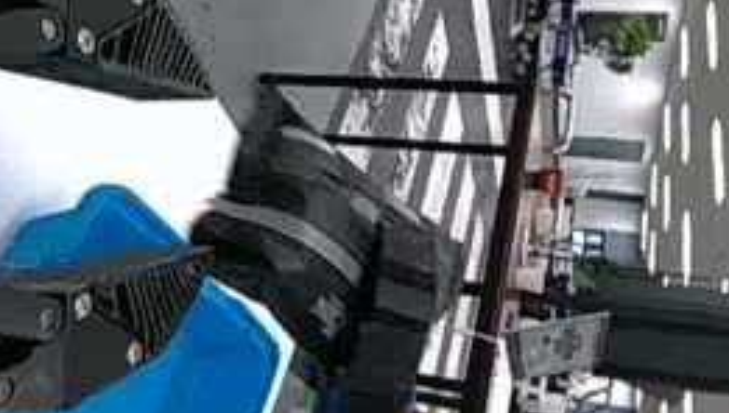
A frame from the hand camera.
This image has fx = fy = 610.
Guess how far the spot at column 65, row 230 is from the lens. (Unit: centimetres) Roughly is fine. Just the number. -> 39
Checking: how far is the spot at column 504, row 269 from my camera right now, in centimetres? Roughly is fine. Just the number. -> 144
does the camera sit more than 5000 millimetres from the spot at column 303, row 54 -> No.
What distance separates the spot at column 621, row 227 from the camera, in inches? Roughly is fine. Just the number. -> 385
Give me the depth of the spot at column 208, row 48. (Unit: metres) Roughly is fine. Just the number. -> 1.85
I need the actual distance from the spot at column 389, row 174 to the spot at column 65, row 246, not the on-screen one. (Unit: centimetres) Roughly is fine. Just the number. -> 318
